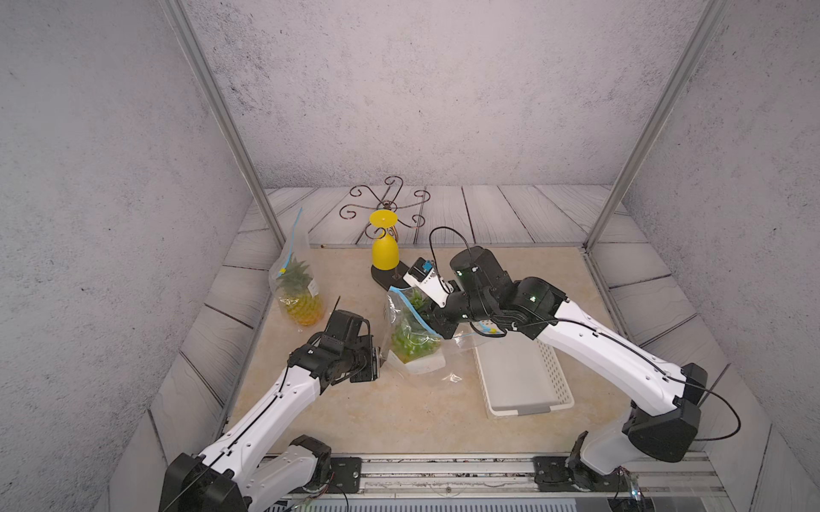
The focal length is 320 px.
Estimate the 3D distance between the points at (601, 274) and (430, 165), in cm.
75.2
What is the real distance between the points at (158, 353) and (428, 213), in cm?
84.5
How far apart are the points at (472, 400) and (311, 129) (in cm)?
88.4
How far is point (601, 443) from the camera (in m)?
0.573
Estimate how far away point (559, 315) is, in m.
0.456
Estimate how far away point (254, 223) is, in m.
1.097
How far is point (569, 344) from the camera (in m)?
0.453
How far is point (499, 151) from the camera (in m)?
0.990
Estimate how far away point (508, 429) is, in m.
0.815
